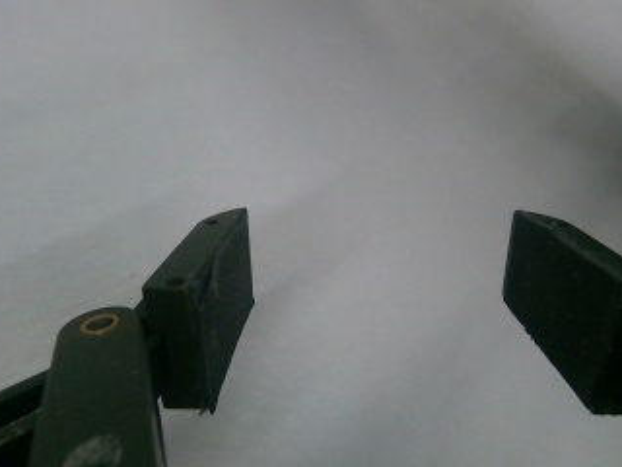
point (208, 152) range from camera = 164 mm
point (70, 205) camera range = 139 mm
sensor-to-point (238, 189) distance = 162 mm
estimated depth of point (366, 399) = 146 mm
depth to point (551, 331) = 86 mm
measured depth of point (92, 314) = 74 mm
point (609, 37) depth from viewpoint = 340 mm
